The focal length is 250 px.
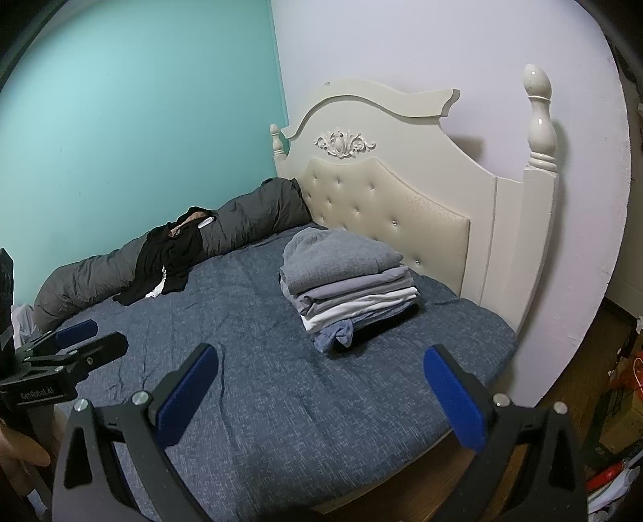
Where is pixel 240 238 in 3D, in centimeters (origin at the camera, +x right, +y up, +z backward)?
(-38.3, 16.9, -113.9)

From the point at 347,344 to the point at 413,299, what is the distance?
0.178m

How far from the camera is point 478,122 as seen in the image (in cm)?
42.3

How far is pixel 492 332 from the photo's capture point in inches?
17.04

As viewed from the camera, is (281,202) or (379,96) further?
(281,202)

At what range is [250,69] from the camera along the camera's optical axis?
3.575ft

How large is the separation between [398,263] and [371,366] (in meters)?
0.229

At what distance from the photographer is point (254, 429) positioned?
1.256ft

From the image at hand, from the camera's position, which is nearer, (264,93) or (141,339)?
(141,339)

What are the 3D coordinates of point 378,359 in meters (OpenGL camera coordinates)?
(0.122, -0.179, -0.478)

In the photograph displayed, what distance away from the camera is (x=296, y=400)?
1.420 ft

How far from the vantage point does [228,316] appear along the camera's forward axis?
730 millimetres

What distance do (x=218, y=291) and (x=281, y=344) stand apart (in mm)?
419

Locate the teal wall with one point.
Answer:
(141, 100)

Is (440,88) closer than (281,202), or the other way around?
(440,88)

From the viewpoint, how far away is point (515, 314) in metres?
0.434

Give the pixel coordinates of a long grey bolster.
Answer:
[245,219]

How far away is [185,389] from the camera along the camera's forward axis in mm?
83

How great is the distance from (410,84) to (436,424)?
2.785ft

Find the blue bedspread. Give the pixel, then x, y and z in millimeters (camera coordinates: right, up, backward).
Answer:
(281,394), at (-77, -244, -454)
